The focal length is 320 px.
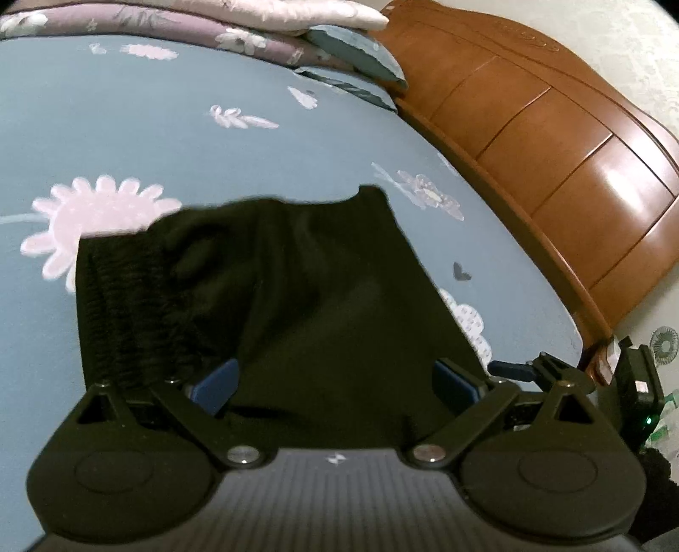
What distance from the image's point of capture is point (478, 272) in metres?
0.468

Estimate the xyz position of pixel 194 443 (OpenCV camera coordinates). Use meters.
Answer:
(-0.035, 0.039, 0.065)

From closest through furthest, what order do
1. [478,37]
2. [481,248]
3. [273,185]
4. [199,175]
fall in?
[199,175], [273,185], [481,248], [478,37]

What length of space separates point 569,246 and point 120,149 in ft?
2.953

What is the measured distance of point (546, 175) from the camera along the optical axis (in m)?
0.683

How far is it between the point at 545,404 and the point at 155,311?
0.544 ft

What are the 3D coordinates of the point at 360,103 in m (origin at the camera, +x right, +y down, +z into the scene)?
(0.079, -0.593, 0.908)

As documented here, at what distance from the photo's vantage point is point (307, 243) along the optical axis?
24.7 cm

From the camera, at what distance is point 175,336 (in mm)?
140

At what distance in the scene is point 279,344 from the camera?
190 millimetres

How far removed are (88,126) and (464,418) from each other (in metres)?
0.426

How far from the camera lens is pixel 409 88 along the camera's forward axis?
1.046 metres

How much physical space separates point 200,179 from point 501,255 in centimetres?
56.5

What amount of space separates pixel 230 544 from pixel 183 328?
124mm

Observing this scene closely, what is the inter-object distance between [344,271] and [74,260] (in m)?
0.209

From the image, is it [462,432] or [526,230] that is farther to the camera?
[526,230]

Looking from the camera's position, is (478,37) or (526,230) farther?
(478,37)

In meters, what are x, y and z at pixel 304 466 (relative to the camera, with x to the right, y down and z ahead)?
(-0.007, 0.037, 0.057)

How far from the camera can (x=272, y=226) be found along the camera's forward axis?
0.753 ft

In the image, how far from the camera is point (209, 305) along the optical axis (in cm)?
15.7

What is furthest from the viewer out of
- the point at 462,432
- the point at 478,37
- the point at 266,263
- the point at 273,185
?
the point at 478,37

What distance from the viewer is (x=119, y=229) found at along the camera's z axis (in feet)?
0.655

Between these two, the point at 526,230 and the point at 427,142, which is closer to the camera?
the point at 526,230
